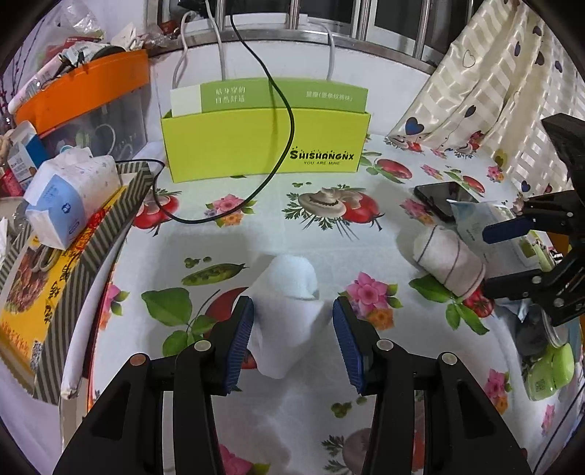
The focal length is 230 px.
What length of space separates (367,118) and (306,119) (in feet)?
0.28

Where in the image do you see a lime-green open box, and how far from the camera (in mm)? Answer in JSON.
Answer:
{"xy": [263, 146], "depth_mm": 262}

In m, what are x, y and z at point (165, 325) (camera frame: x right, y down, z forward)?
(-0.098, 0.062, 0.149)

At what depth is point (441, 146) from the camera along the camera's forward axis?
457 millimetres

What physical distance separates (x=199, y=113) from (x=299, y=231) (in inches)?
7.09

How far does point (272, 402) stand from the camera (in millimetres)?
122

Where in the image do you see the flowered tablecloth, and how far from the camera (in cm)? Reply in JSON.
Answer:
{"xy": [329, 420], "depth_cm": 11.5}

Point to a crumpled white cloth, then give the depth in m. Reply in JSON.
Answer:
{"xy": [288, 307], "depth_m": 0.116}

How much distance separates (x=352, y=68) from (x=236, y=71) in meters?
0.23

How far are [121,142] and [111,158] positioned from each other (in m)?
0.11

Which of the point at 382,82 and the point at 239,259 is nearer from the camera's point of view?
the point at 239,259

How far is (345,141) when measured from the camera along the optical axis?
27.7cm

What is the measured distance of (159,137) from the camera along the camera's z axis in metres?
0.39

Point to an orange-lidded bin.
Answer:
(83, 88)

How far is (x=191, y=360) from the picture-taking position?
0.220 feet

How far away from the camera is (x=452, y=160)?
449 mm

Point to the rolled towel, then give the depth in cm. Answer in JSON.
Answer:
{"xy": [446, 259], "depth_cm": 17.1}

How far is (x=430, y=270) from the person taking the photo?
18.7 centimetres

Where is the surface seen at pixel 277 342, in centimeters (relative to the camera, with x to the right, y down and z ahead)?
(-0.7, 5.2, 11.4)

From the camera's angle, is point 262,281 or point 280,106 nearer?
point 262,281

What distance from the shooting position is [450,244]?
17.2 cm

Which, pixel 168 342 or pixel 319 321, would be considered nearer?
pixel 319 321

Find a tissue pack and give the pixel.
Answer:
(69, 197)
